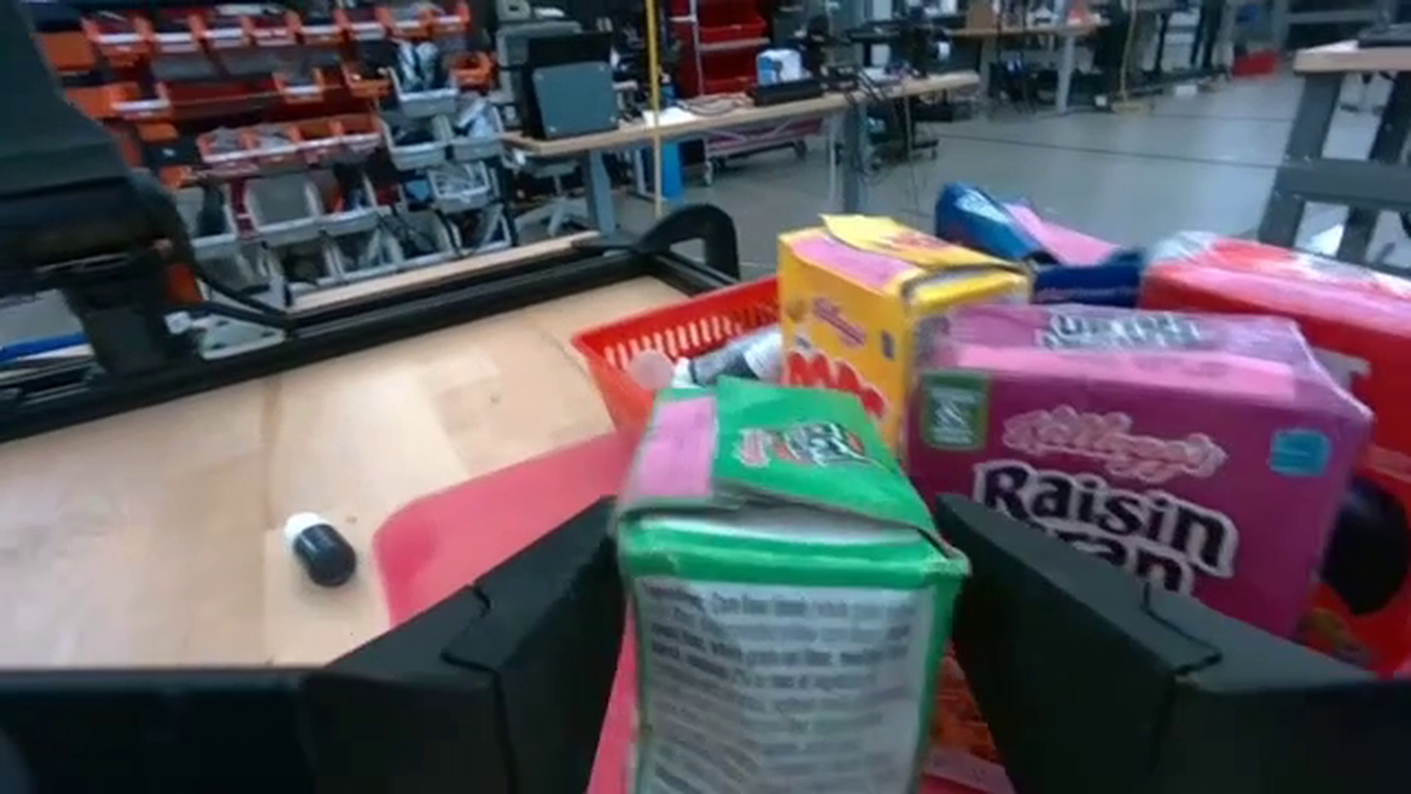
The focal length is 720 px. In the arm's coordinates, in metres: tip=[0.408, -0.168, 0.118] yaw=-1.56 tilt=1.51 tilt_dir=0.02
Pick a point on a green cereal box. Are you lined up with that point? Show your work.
Green cereal box: at (783, 629)
Spot straight below the gripper: (777, 521)
Gap right in the picture ≈ -0.001 m
Gap up in the picture ≈ -0.029 m
Picture right, in the arm's axes = (cos(yaw), sin(yaw)) = (cos(-1.56), sin(-1.56)) = (0.011, -1.000)
Picture up, in the arm's axes = (-sin(yaw), cos(yaw)) = (1.000, 0.011)
Move = gap right × picture right + gap up × picture up = -0.001 × (0.011, -1.000) + (-0.029) × (1.000, 0.011) = (-0.029, 0.001) m
Target = tip + move = (0.408, -0.168) + (-0.029, 0.001) = (0.379, -0.167) m
Distance to move = √((-0.029)² + 0.001²) = 0.029 m
Lined up (within 0.02 m)? 0.029 ≥ 0.02, so no
